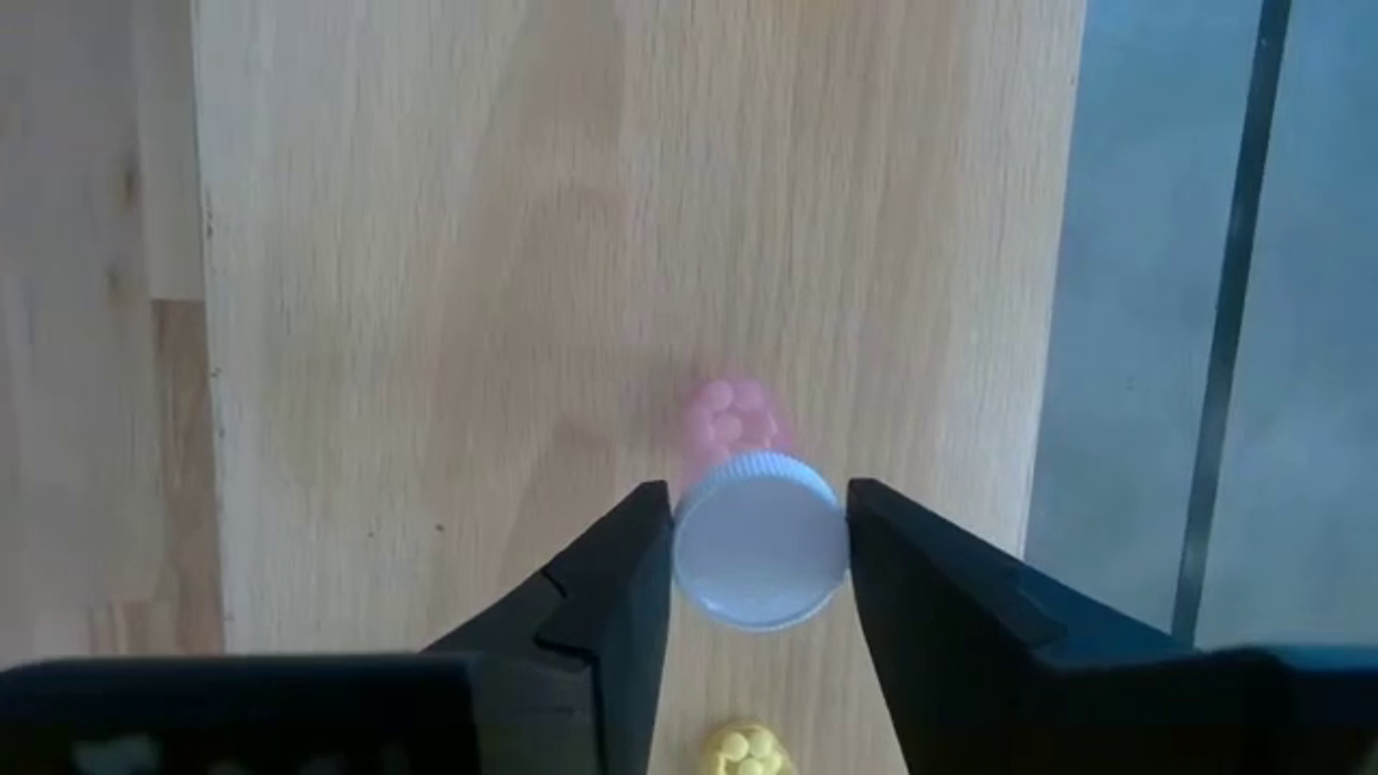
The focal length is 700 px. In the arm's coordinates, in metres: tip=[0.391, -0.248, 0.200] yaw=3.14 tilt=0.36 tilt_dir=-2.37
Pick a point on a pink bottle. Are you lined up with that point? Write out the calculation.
Pink bottle: at (741, 528)
Spot straight below the gripper: (770, 506)
Error right in the image ≈ -0.007 m
Error up in the image ≈ 0.000 m
Image right, in the arm's axes = (cos(yaw), sin(yaw)) = (cos(3.14), sin(3.14)) = (-1.000, 0.002)
Image up, in the arm's axes = (-sin(yaw), cos(yaw)) = (-0.002, -1.000)
Move = error right * image right + error up * image up = -0.007 * (-1.000, 0.002) + 0.000 * (-0.002, -1.000) = (0.007, 0.000) m
Goal = tip + move = (0.391, -0.248) + (0.007, 0.000) = (0.398, -0.248) m
Distance to move = sqrt(0.007^2 + 0.000^2) = 0.007 m
Lined up (within 0.02 m)? 0.007 < 0.02, so yes
